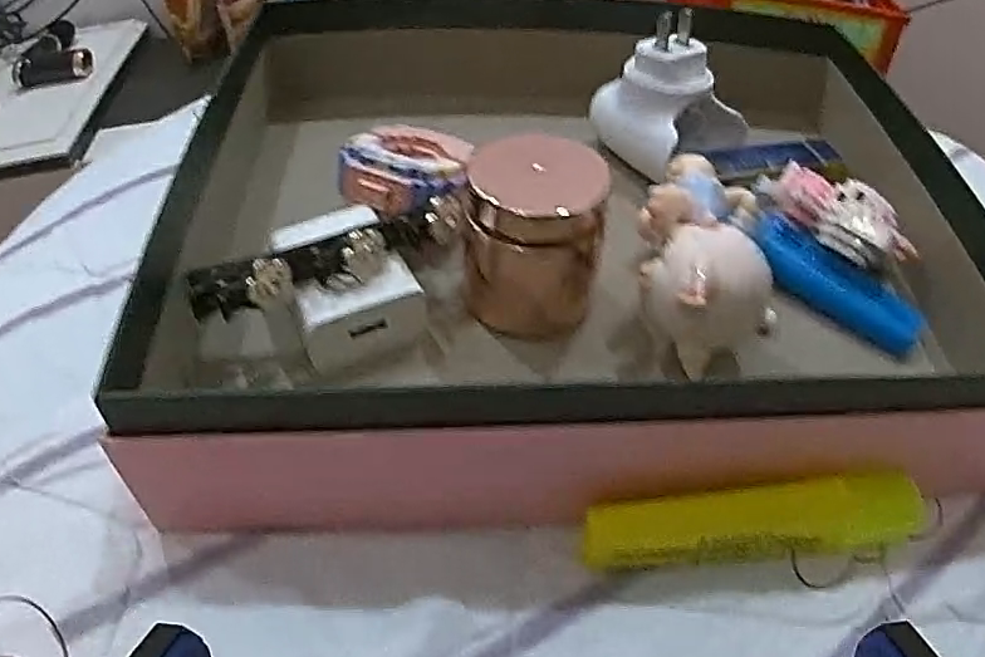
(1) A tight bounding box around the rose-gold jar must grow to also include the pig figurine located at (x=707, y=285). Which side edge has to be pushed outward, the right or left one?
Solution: Right
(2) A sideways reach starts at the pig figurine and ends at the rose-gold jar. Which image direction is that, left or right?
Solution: Left
